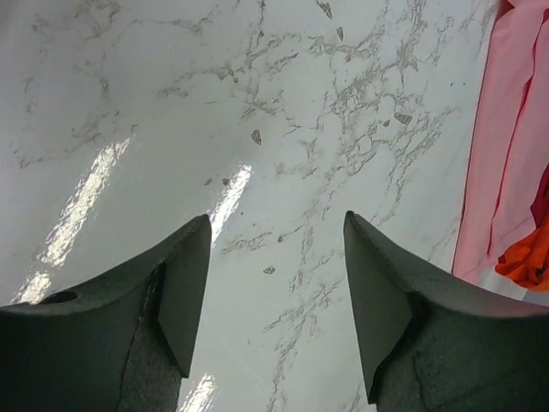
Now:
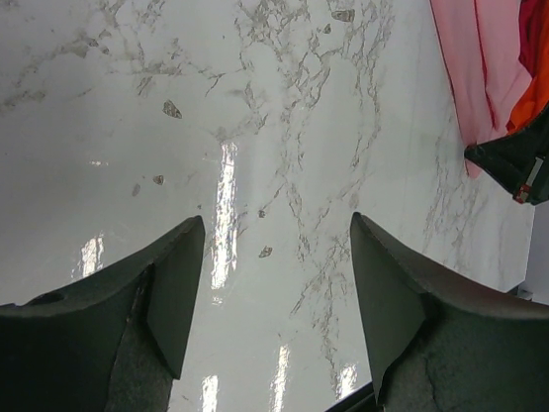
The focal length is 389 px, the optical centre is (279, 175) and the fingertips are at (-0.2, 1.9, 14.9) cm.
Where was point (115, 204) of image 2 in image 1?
[191, 186]
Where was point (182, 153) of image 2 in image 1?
[249, 169]
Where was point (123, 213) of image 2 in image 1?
[193, 194]
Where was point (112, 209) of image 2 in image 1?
[188, 188]
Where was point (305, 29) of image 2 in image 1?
[370, 117]
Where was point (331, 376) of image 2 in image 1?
[270, 400]
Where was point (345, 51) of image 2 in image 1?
[392, 145]
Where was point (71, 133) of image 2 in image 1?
[190, 126]
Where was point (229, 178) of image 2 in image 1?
[270, 202]
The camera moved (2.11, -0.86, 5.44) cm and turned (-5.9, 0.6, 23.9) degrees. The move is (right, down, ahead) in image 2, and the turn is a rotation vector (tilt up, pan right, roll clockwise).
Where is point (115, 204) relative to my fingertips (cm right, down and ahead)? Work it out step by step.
Match in image 1: (191, 186)
Lens distortion: small
With the camera's turn undone = (191, 186) rotated by (5.9, -0.6, -23.9) degrees = (191, 183)
Parallax in x = 191 - 115 = 76 px
Pixels from centre = 191 - 279 = -88 px
Depth = (focal length × move right - pixels from centre × move ahead) / parallax = (389 × 2.11 - (-88) × 5.44) / 76 = (820.79 - (-478.72)) / 76 = 1299.51 / 76 = 17.1 cm
Right of the camera = (x - centre x) × depth / focal length = (115 - 279) × 17.1 / 389 = -7.2 cm
Down from the camera = (y - centre y) × depth / focal length = (204 - 175) × 17.1 / 389 = 1.3 cm
Offset = (right, down, depth) - fingertips = (-7.2, 1.3, 17.1) - (-0.2, 1.9, 14.9) = (-7.0, -0.6, 2.2) cm
Is that point where the fingertips would close? no
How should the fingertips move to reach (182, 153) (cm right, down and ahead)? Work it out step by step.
Match in image 1: (249, 169)
Lens distortion: small
With the camera's turn undone = (249, 169) rotated by (5.9, -0.6, -23.9) degrees = (237, 144)
Parallax in x = 237 - 182 = 55 px
Pixels from centre = 237 - 279 = -42 px
Depth = (focal length × move right - pixels from centre × move ahead) / parallax = (389 × 2.11 - (-42) × 5.44) / 55 = (820.79 - (-228.48)) / 55 = 1049.27 / 55 = 19.1 cm
Right of the camera = (x - centre x) × depth / focal length = (182 - 279) × 19.1 / 389 = -4.8 cm
Down from the camera = (y - centre y) × depth / focal length = (153 - 175) × 19.1 / 389 = -1.1 cm
Offset = (right, down, depth) - fingertips = (-4.8, -1.1, 19.1) - (-0.2, 1.9, 14.9) = (-4.6, -3.0, 4.2) cm
Is that point where the fingertips would close? no
